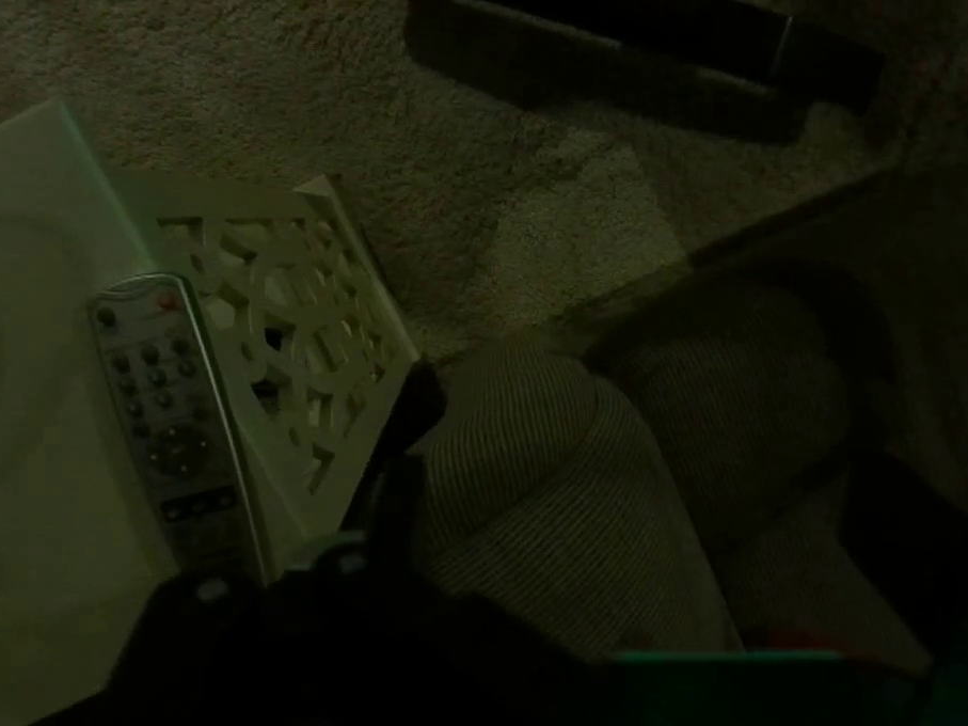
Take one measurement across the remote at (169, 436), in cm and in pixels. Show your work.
True size ≈ 4.7 cm
Opposite edges: (129, 449), (229, 418)
Size in pixels = √((229 − 129)² + (449 − 418)²) = 105 px
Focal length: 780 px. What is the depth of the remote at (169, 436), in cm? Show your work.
Depth = focal length × true size / size in pixels = 780 × 4.7 / 105 = 34.9 cm
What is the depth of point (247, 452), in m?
0.364
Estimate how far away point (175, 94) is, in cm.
103.6
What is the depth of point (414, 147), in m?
1.048
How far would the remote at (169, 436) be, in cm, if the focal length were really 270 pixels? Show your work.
Depth = focal length × true size / size in pixels = 270 × 4.7 / 105 = 12.1 cm
